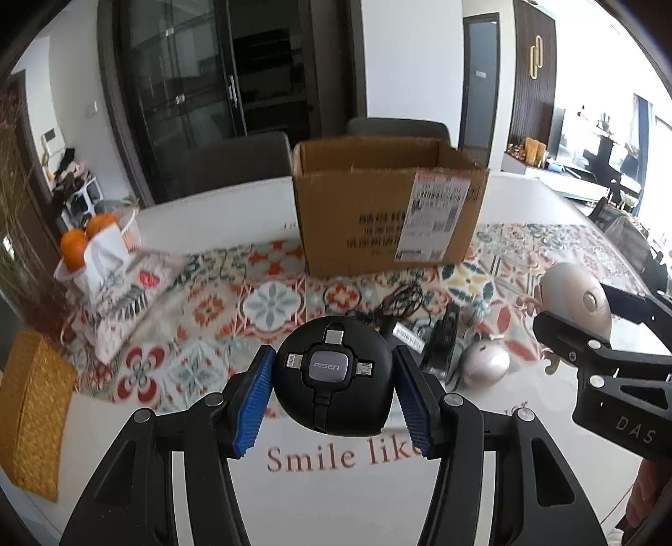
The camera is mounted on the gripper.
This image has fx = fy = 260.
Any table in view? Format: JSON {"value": true}
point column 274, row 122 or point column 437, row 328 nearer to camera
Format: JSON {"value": "point column 437, row 328"}
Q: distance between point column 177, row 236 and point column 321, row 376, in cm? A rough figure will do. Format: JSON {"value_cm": 54}
